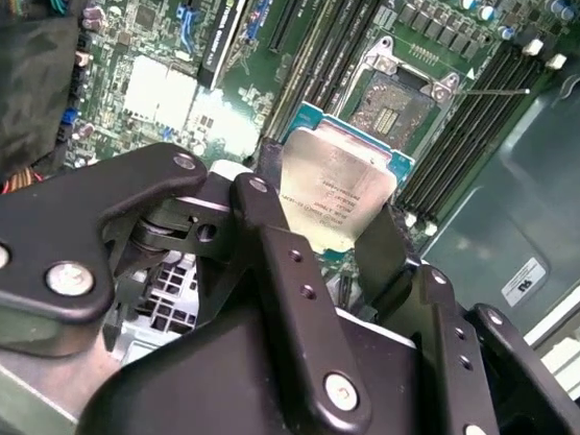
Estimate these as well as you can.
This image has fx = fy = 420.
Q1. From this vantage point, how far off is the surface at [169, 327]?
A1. Depth: 33.3 cm.

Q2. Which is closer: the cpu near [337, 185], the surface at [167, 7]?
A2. The cpu near [337, 185] is closer.

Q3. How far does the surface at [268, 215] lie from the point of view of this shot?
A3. Estimated at 10.1 cm.

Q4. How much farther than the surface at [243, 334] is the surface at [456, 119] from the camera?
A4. My estimate is 23.6 cm.

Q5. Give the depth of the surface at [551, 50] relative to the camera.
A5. Around 27.1 cm.

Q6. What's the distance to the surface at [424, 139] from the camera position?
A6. I'd estimate 31.6 cm.

